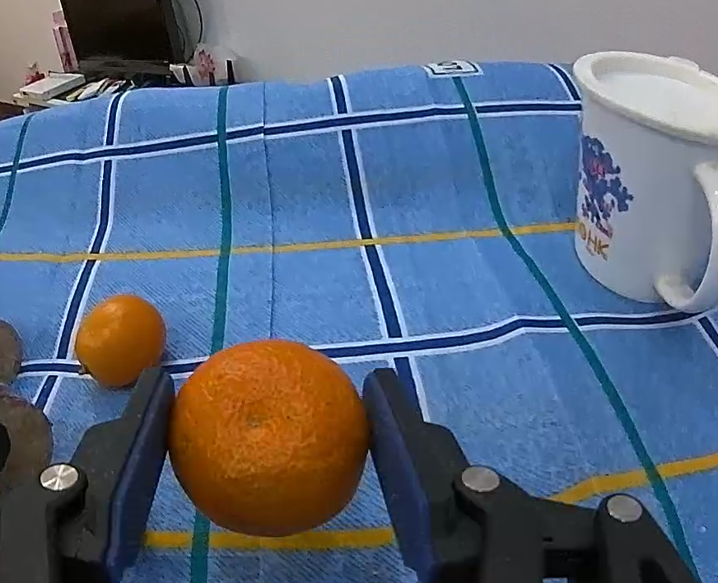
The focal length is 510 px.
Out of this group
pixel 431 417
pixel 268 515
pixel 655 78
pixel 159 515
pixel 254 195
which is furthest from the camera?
pixel 254 195

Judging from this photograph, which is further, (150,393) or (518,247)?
(518,247)

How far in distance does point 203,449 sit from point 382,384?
1.62 inches

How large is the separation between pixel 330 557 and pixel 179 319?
132 millimetres

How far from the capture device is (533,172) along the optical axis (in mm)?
281

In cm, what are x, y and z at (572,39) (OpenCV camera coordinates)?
(50.7, -54.1, 96.7)

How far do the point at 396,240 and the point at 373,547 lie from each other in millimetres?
161

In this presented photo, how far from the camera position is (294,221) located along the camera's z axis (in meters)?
0.277

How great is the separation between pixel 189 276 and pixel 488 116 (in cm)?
19.6

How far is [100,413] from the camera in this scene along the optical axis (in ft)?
0.594

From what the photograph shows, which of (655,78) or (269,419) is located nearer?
(269,419)

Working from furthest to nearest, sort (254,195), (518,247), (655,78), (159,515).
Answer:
(254,195), (518,247), (655,78), (159,515)

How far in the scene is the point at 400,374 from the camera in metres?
0.195

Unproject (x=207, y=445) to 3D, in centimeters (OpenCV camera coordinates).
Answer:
(-3.0, 3.2, 9.8)

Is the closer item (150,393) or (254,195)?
(150,393)

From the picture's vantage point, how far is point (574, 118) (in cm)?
28.6

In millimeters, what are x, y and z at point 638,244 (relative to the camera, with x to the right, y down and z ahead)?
(127, -18, 203)

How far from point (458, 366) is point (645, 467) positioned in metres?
0.084

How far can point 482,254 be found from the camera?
25.2 cm

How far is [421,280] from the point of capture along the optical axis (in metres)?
0.238

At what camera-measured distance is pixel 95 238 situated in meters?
0.267

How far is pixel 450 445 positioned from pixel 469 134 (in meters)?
0.229

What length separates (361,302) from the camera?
22.8 centimetres
